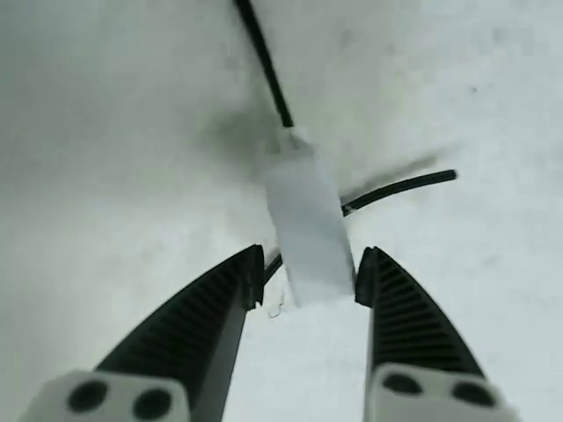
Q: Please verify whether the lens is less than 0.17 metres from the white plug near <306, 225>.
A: yep
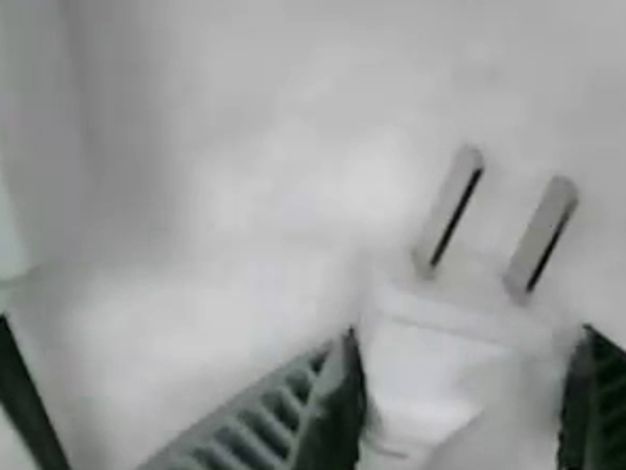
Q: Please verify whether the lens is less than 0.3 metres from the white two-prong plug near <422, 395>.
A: yep
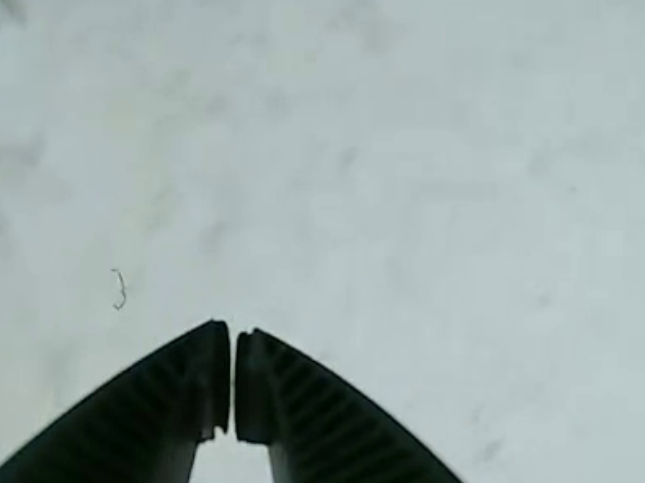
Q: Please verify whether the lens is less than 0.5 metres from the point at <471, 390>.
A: yep
